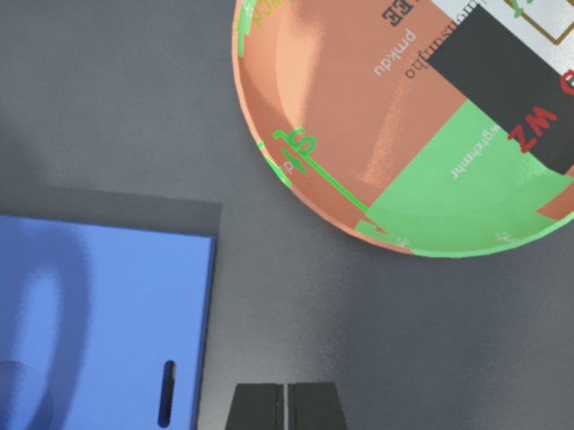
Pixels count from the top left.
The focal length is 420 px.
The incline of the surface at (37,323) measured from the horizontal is 0 deg.
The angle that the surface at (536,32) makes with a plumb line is 90 deg.
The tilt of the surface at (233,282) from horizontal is 0 deg.
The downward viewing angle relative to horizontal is 87 deg.
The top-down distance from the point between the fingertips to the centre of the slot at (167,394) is 1.6 in.
